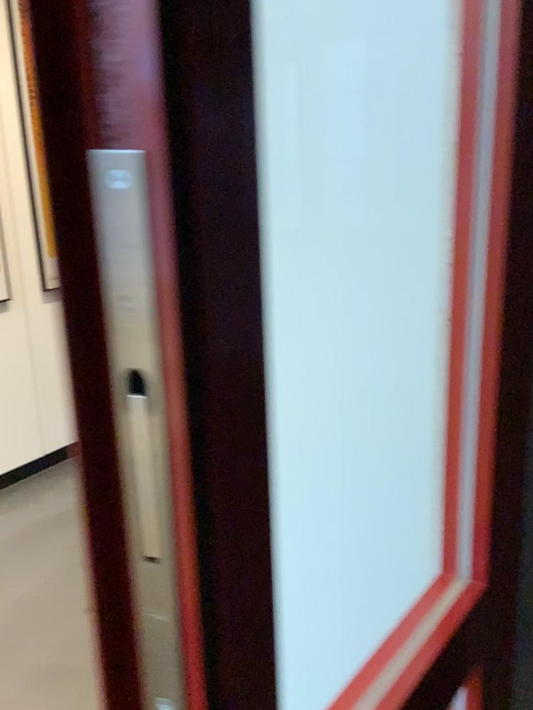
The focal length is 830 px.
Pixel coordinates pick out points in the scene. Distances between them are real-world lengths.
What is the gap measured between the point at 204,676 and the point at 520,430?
0.54 meters

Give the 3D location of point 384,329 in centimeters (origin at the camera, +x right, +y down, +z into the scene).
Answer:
(18, -4, 123)

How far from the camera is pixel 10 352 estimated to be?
3.69 metres

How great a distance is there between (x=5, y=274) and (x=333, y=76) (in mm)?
2758

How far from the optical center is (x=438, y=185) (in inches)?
44.7

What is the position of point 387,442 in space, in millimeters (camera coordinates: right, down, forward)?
(188, 135, 1272)

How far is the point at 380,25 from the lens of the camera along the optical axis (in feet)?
3.67

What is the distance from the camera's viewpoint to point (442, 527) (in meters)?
0.91

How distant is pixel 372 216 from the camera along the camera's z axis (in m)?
1.18

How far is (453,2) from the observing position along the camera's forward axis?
3.16 ft

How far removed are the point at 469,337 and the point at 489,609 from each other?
314 millimetres

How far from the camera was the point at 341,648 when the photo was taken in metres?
1.34

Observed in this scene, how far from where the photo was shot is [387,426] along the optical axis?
1.27m

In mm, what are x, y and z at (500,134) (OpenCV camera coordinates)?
(226, -212, 795)

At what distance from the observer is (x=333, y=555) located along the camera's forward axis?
1.30 meters
